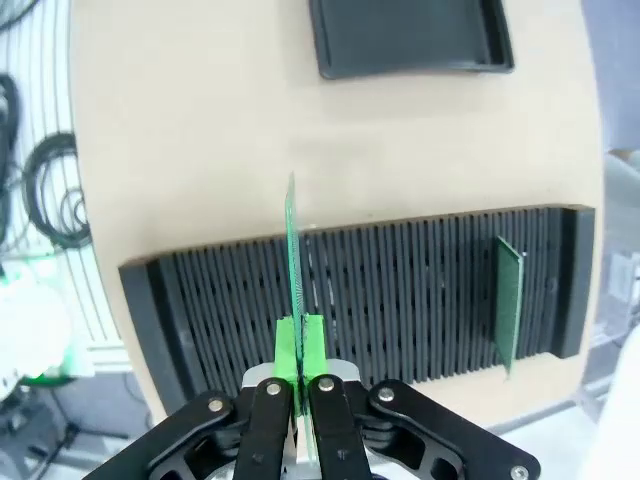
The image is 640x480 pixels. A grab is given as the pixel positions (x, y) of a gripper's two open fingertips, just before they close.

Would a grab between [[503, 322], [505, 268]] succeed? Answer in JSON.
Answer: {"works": false, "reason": "too_narrow"}

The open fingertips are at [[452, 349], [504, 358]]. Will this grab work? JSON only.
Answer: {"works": false, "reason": "off_balance"}

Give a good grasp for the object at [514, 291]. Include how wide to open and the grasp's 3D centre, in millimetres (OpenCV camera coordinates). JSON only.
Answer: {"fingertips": [[484, 300], [521, 317]], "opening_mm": 50, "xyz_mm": [168, 56, 305]}

